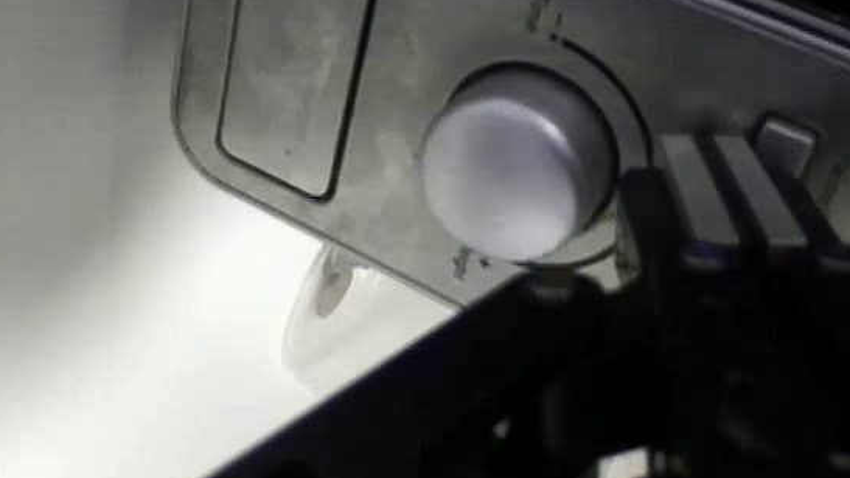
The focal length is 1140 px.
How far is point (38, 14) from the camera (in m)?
0.199
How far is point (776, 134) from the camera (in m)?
0.171
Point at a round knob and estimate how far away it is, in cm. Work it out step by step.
Location: (518, 165)
Endpoints: (466, 244), (571, 86)
Size in the image = √((571 - 466)² + (244 - 86)²) = 190 px
Physical size ≈ 3.3 cm
Distance = focal length × physical size / size in the image = 1140 × 3.3 / 190 = 19.8 cm
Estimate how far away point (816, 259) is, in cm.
13.1
